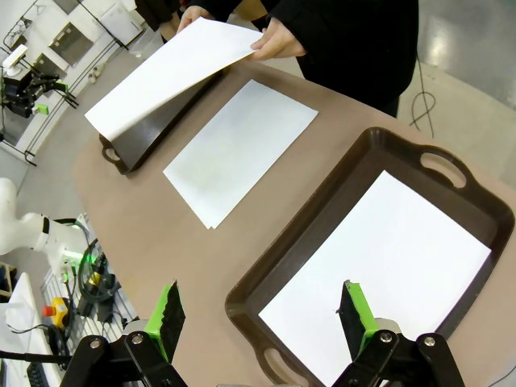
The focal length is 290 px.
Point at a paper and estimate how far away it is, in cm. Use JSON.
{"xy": [218, 168], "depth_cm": 57.8}
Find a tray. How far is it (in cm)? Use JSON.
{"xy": [379, 151], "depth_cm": 44.8}
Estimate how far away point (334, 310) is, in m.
0.384
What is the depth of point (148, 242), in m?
0.583
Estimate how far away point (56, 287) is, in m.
0.879
